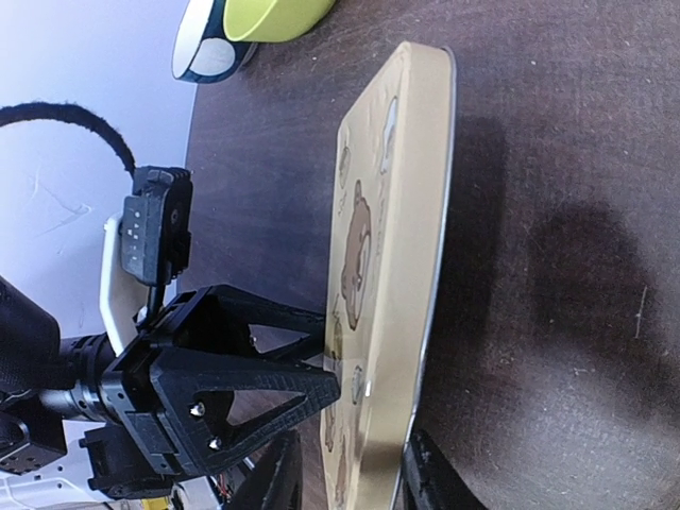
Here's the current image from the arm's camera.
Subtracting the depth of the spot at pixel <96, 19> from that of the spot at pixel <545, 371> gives -22.8 centimetres.
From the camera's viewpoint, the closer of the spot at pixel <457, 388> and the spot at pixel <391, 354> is the spot at pixel <391, 354>.
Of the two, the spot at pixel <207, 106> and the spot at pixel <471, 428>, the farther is the spot at pixel <207, 106>.
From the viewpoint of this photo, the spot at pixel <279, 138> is 26.2 centimetres away.
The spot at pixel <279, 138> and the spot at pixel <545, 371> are 23.2 centimetres apart.
